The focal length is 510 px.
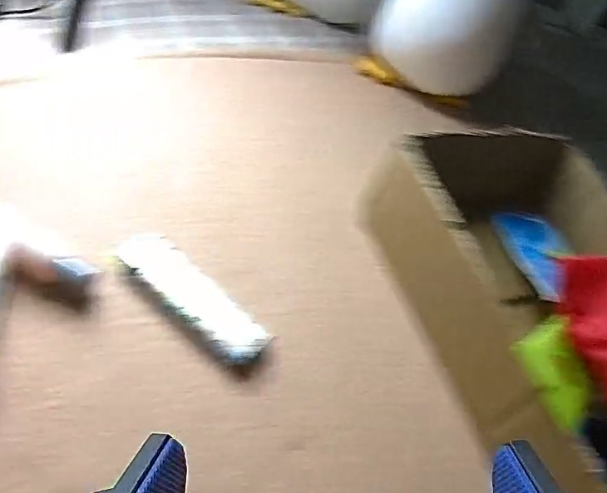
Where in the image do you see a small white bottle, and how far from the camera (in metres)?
(37,253), 0.238 metres

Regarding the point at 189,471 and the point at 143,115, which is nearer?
the point at 189,471

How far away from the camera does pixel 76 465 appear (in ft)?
0.66

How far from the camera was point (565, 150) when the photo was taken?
383 mm

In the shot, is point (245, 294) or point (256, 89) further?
point (256, 89)

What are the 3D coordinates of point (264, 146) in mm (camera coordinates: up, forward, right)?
(71, 360, -28)

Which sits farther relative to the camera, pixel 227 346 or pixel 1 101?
pixel 1 101

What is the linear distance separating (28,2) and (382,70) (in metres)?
0.35

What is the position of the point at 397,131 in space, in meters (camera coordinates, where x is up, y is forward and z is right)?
(0.098, 0.422, 0.078)

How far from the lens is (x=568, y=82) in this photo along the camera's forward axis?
0.67 m

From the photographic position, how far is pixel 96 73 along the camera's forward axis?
0.36 metres

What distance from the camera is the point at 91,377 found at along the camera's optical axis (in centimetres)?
22.7

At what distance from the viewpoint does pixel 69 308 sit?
0.24 m

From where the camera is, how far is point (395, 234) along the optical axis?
0.32 meters

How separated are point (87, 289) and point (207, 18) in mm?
318

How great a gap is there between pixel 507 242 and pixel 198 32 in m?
0.33

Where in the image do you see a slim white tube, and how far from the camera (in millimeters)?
(194, 298), 260 millimeters

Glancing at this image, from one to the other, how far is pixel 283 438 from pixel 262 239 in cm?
12.1

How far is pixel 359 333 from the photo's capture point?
287mm
